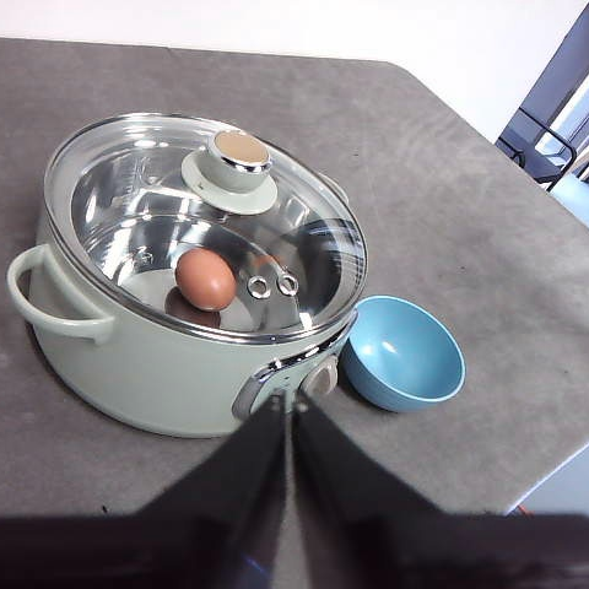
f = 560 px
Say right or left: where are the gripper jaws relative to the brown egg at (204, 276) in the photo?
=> right
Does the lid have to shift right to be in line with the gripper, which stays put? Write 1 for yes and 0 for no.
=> 1
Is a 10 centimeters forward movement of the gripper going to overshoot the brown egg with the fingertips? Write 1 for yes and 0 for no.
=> 0
